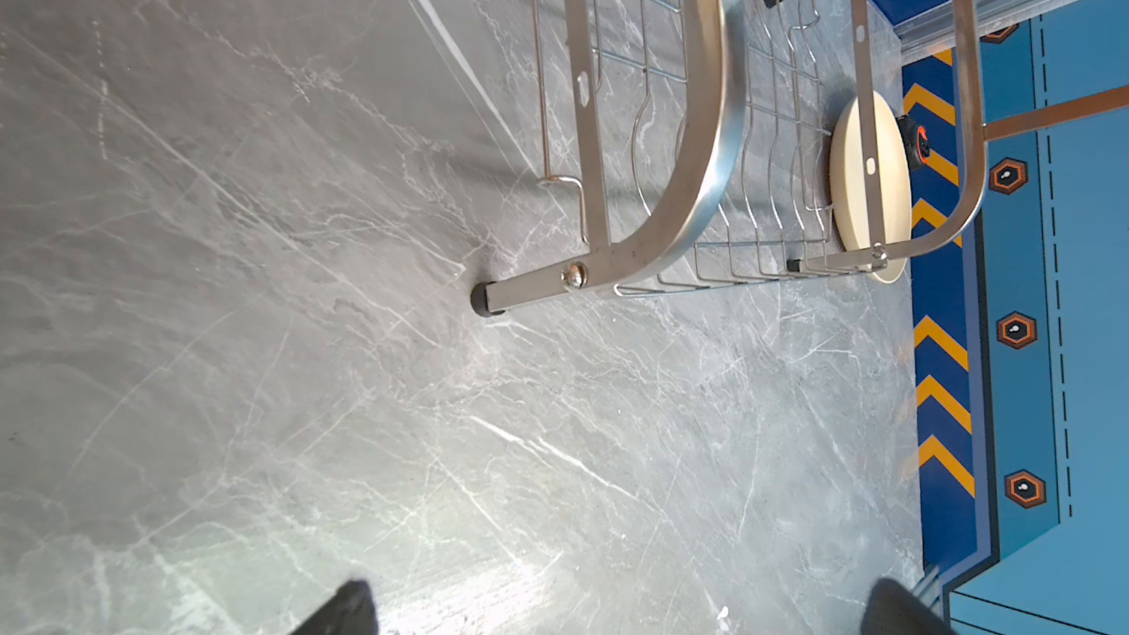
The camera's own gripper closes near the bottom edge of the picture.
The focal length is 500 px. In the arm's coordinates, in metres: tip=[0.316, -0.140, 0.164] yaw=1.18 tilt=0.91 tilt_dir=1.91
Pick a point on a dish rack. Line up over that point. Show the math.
Dish rack: pixel (713, 46)
Spot straight below the gripper: (357, 484)
Offset right in the image ≈ 0.036 m
Offset up in the image ≈ 0.121 m
Image right, in the arm's axes = (cos(yaw), sin(yaw)) = (cos(1.18), sin(1.18)) = (0.381, 0.925)
Image up, in the arm's axes = (-sin(yaw), cos(yaw)) = (-0.925, 0.381)
Move = offset right * image right + offset up * image up = 0.036 * (0.381, 0.925) + 0.121 * (-0.925, 0.381) = (-0.098, 0.079) m
Target = tip + move = (0.316, -0.140) + (-0.098, 0.079) = (0.218, -0.061) m
Distance to move = sqrt((-0.098)^2 + 0.079^2) = 0.126 m
Lined up before the move (within 0.02 m)? 0.126 >= 0.02, so no
